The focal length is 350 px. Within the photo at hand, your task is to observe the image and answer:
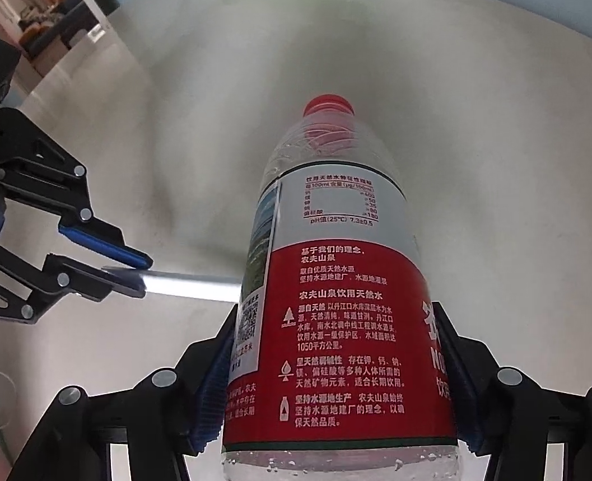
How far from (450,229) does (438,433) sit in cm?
12.2

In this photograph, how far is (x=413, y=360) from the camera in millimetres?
77

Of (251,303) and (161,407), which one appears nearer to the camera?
(161,407)

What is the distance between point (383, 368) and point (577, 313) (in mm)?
125

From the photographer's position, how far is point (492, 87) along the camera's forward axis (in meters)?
0.193

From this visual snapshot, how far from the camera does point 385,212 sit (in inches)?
4.17

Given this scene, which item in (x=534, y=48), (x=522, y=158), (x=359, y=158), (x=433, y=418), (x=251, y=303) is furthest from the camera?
(x=534, y=48)

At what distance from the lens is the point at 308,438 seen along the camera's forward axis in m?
0.065

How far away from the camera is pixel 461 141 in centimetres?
18.4

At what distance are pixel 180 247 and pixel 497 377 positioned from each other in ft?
0.652

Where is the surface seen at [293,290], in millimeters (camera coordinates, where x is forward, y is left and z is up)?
(89, 1, -13)

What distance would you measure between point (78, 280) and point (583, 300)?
27.8cm

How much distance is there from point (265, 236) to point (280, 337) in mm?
37

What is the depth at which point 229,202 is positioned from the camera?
0.222 meters

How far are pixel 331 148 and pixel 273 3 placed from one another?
330 millimetres

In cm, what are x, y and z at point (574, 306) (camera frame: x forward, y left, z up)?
(12.6, -13.4, -3.4)

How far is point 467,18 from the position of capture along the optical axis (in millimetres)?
231

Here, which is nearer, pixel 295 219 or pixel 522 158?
pixel 295 219

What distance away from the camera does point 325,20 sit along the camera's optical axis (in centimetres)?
28.6

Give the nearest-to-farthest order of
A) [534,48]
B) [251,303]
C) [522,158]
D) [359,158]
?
[251,303], [359,158], [522,158], [534,48]

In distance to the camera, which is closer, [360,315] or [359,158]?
[360,315]

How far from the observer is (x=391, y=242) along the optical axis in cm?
9.9

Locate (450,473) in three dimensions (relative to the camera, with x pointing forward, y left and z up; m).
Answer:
(0.063, -0.035, -0.057)
